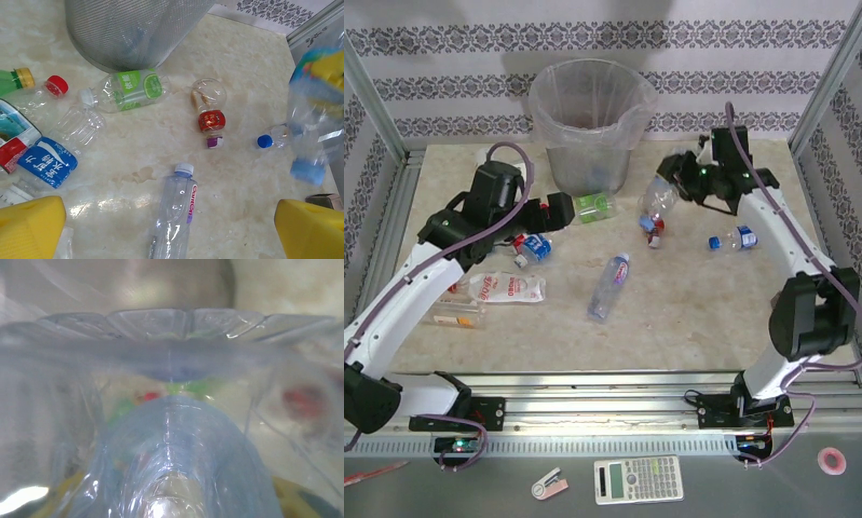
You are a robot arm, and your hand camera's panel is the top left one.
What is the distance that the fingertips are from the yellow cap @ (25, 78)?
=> Around 311 millimetres
